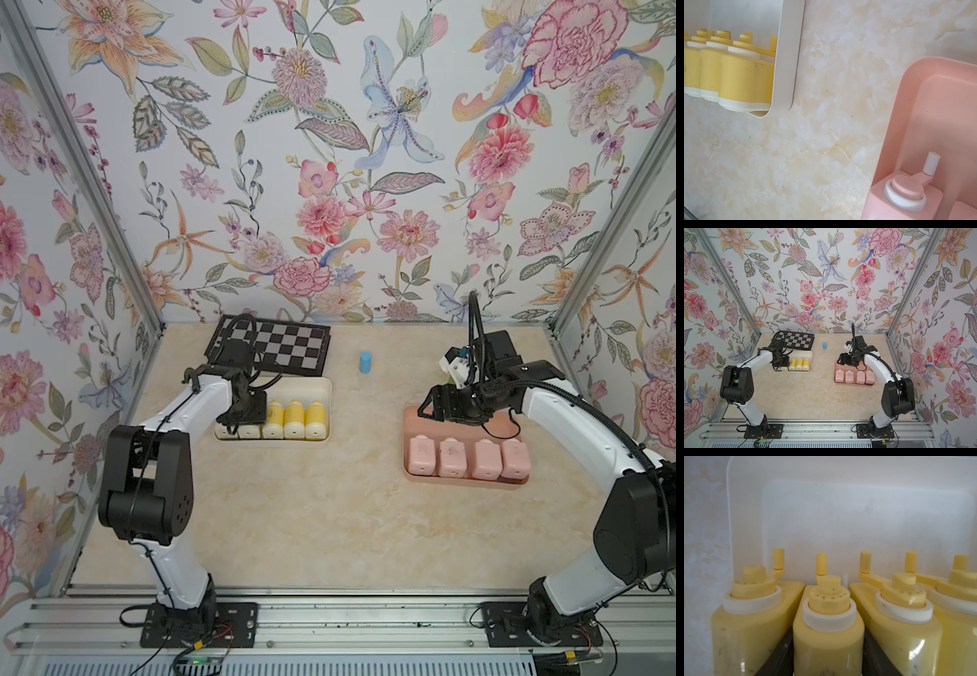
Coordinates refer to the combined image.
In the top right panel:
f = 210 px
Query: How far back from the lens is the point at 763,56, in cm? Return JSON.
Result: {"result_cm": 29.3}
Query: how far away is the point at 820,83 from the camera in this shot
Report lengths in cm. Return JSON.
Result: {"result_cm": 30.1}
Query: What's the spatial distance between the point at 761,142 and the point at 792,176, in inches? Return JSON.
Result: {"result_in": 3.4}
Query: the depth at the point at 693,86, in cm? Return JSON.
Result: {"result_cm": 33.7}
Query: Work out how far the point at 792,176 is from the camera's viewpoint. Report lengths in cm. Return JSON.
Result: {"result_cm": 33.5}
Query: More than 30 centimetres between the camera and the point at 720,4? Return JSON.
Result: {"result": true}
